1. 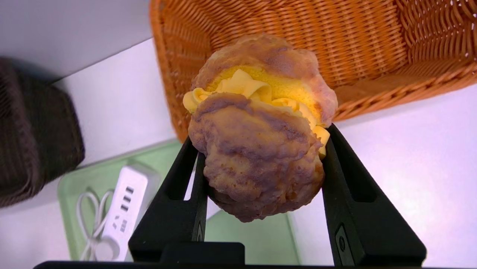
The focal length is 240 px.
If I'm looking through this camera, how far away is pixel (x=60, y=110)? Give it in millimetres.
382 mm
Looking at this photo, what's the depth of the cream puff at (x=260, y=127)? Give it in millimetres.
88 mm
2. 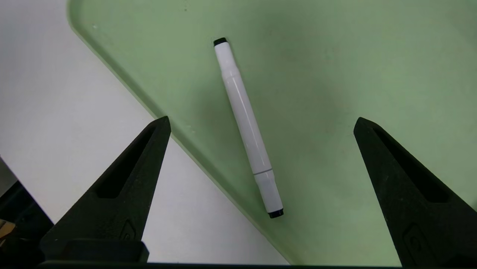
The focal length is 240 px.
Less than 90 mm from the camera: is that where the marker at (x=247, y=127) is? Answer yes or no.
no
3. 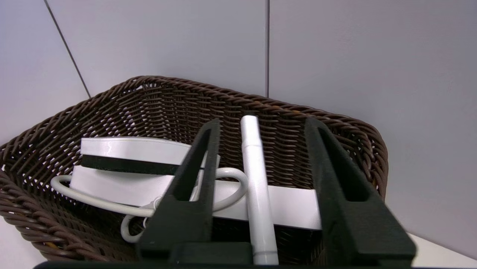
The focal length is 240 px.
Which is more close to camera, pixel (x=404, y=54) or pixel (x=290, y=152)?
pixel (x=404, y=54)
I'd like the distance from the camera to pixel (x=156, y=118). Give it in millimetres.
328 mm
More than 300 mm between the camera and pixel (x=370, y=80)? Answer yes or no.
no
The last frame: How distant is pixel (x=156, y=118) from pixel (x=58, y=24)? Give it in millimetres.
271 mm
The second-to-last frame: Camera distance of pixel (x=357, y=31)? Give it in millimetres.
204 mm
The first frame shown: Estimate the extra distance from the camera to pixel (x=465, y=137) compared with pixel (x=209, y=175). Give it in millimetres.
164 mm
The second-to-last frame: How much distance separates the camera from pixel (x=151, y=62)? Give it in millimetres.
221 mm
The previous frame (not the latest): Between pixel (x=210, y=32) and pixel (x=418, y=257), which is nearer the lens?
pixel (x=418, y=257)
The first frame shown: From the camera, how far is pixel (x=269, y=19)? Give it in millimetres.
318 mm
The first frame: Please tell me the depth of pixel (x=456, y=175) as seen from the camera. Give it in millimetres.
260 mm
